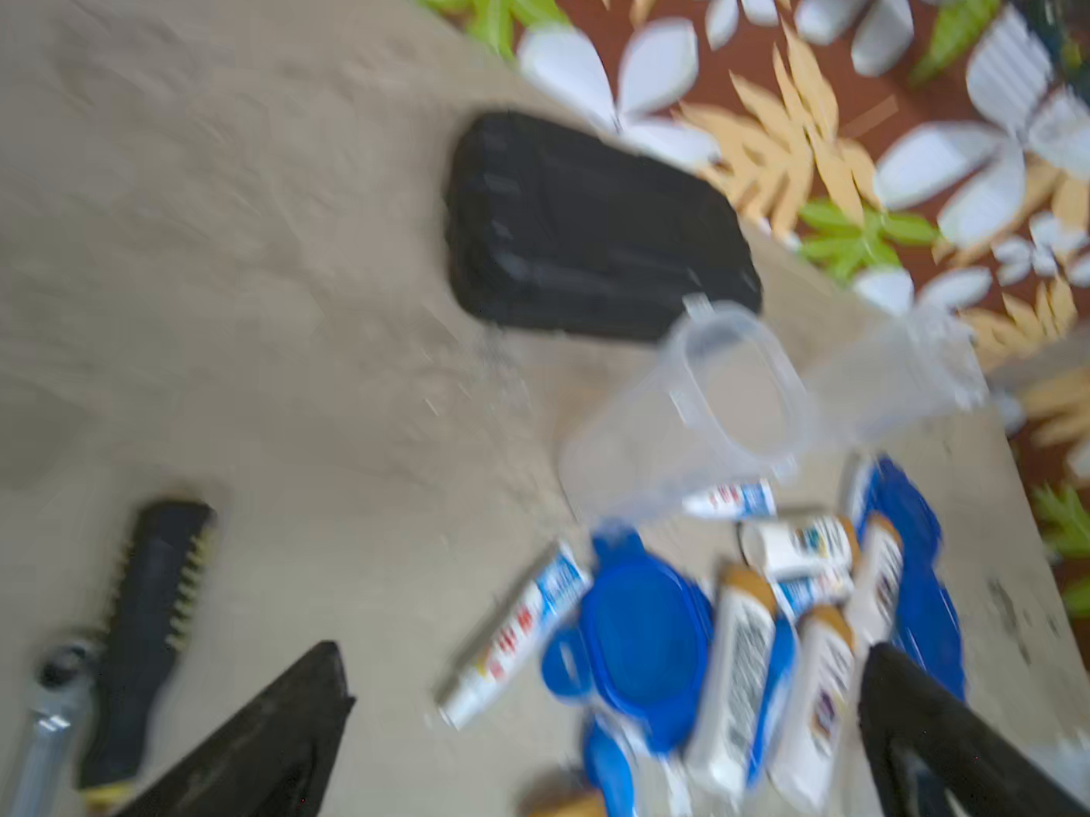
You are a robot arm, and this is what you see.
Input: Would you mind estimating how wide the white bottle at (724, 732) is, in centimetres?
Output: ~3.8 centimetres
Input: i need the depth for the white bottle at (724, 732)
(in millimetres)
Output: ~293 millimetres
